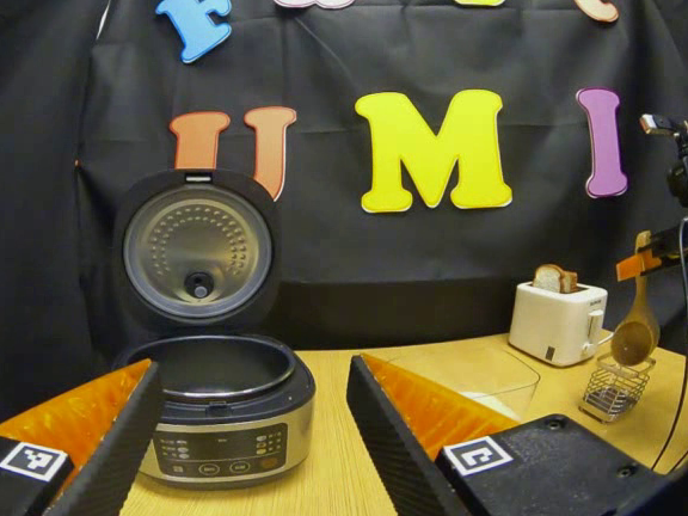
farther of the white toaster near (554, 320) and the rice cooker near (227, 410) = the white toaster
farther of the point at (213, 195) and the point at (492, 244) = the point at (492, 244)
farther of the point at (256, 275) and the point at (201, 75) = the point at (201, 75)
farther of the point at (5, 184) and the point at (245, 180) = the point at (5, 184)
